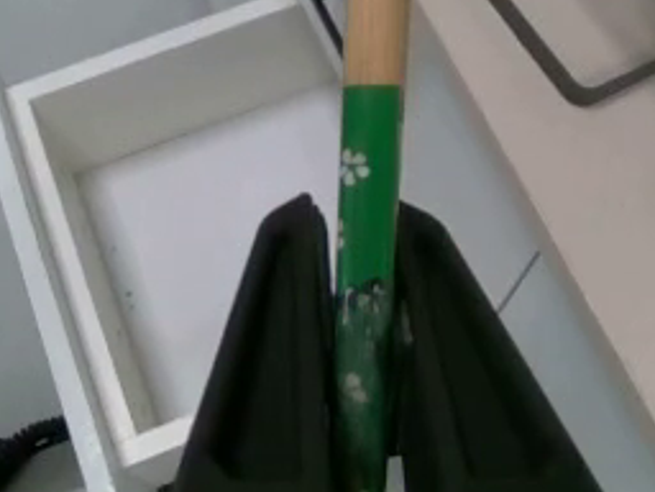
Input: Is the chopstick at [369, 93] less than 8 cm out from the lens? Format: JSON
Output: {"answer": false}
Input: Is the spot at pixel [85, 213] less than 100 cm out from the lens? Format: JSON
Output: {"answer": true}
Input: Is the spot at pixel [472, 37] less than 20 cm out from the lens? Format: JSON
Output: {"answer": false}
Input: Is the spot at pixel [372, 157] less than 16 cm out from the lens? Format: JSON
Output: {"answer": true}
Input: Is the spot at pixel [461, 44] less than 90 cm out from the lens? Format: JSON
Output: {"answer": true}
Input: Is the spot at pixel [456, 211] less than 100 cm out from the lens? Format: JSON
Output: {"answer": true}
